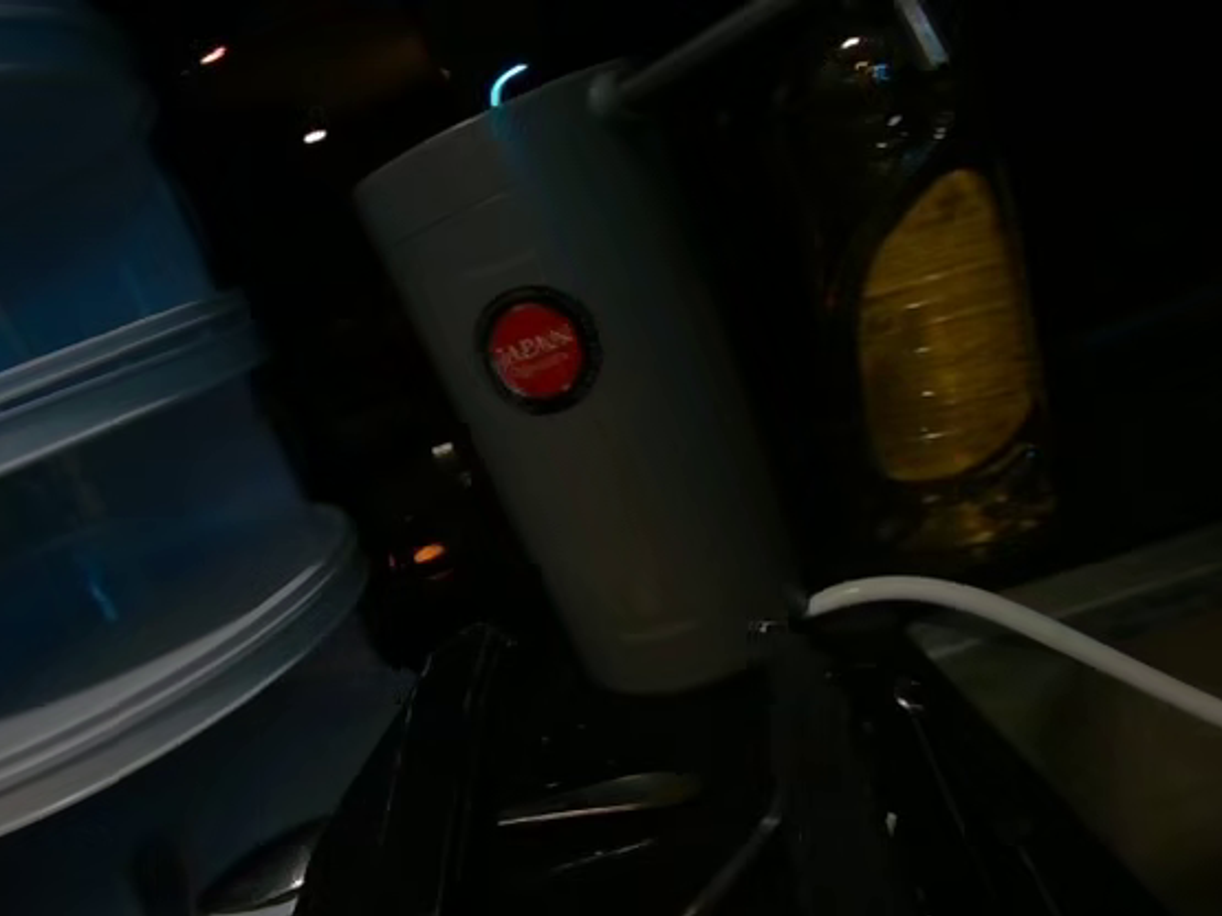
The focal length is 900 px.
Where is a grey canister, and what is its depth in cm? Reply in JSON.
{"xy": [586, 441], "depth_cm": 34.4}
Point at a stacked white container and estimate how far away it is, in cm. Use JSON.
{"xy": [38, 573], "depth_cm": 41.6}
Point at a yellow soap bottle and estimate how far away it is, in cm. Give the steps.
Location: (950, 331)
Endpoints: (820, 300), (1023, 273)
Size in pixels = sqrt((1023 - 820)^2 + (300 - 273)^2) = 205 px
Physical size: about 8.5 cm
Depth = focal length * physical size / size in pixels = 900 * 8.5 / 205 = 37.3 cm
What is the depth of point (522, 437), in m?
0.350
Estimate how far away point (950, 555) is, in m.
0.420
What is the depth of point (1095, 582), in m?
0.389
